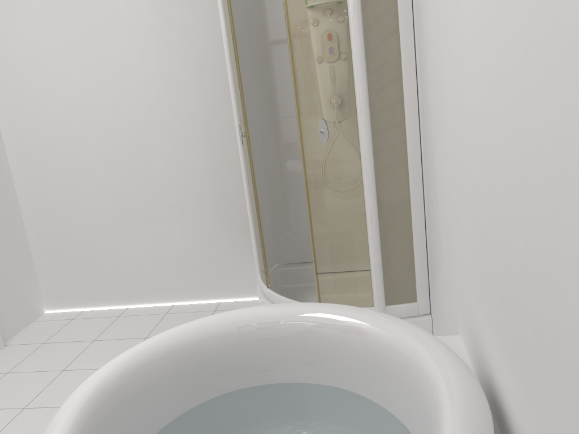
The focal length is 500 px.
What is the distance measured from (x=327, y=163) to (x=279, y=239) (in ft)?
3.67

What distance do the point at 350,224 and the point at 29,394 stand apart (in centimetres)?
181

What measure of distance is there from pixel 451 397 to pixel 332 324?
49cm

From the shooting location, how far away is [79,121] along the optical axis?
3199 millimetres

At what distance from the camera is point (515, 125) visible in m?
0.84

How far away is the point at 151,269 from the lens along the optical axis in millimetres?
3392

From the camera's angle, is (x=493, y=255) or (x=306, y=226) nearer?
(x=493, y=255)

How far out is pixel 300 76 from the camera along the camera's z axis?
2114 mm

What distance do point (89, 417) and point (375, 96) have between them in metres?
1.56

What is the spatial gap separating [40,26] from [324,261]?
91.0 inches

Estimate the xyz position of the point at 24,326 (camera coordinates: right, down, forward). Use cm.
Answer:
(-177, 73, 334)

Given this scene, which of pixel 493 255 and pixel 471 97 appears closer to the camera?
pixel 493 255

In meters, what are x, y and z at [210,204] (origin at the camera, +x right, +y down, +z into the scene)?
(-0.51, -0.08, 3.23)

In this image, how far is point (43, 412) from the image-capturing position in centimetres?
233

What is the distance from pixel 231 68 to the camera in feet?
8.41

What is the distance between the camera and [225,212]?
3.23 meters

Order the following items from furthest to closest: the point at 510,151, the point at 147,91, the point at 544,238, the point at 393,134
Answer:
1. the point at 147,91
2. the point at 393,134
3. the point at 510,151
4. the point at 544,238

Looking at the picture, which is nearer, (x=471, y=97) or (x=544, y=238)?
(x=544, y=238)

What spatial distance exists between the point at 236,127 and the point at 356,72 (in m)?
0.89

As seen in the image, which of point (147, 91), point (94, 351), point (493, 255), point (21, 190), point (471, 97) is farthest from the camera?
point (21, 190)

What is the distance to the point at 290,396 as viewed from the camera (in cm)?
146

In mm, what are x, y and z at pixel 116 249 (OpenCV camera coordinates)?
(-1167, 220, 3388)

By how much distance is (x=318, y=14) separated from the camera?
6.64ft
